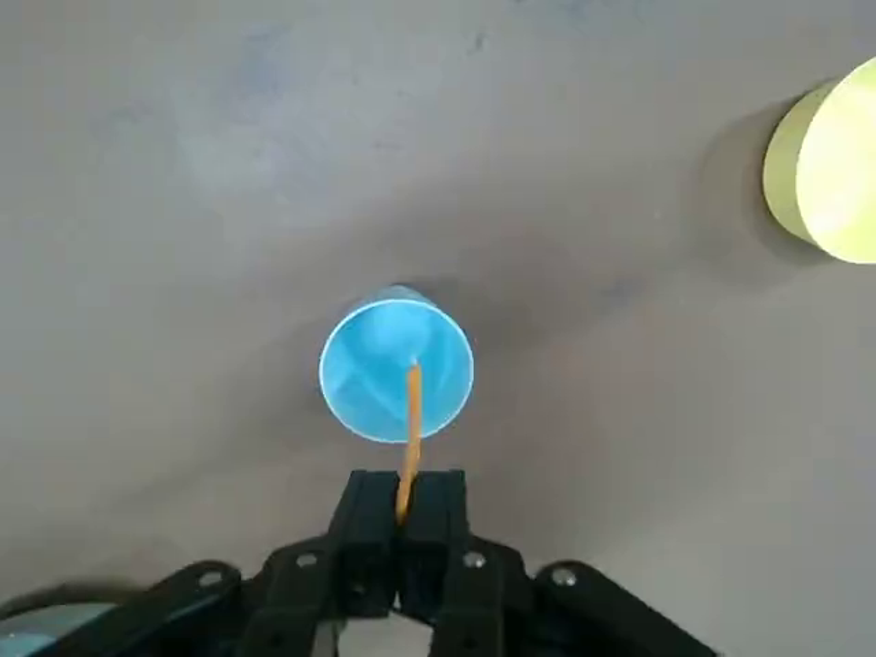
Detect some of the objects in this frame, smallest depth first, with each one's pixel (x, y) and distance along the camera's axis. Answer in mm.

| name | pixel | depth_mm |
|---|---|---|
| blue cup | [364, 363] | 326 |
| yellow cup | [819, 173] | 342 |

